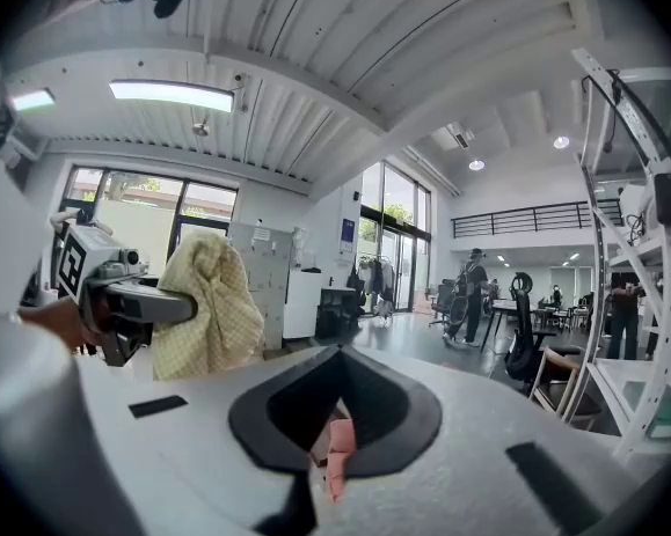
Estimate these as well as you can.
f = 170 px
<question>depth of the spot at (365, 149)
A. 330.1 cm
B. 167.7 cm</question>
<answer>B.</answer>
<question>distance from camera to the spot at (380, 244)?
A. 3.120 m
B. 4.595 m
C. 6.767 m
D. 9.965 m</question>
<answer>B.</answer>
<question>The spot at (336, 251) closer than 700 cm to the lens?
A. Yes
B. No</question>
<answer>A.</answer>
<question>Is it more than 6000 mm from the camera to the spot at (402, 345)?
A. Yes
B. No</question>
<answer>B.</answer>
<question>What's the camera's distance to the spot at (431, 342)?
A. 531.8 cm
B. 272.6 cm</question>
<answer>B.</answer>
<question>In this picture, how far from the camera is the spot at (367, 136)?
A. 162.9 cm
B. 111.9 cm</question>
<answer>A.</answer>
